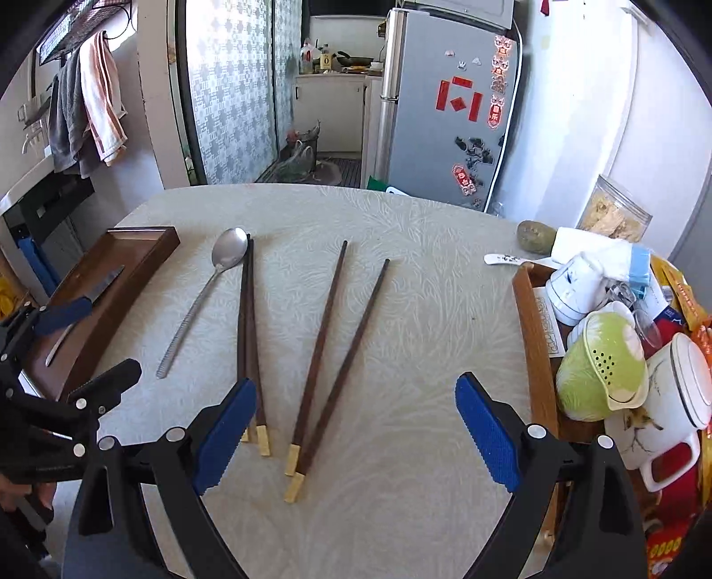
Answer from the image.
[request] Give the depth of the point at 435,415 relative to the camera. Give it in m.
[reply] 0.189 meters
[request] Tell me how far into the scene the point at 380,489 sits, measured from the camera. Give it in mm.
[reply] 152 millimeters
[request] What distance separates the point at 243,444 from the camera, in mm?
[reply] 167 millimeters
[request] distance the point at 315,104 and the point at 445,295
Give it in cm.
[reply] 209.5 centimeters
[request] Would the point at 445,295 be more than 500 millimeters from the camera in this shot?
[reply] nope
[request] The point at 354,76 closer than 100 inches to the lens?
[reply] yep
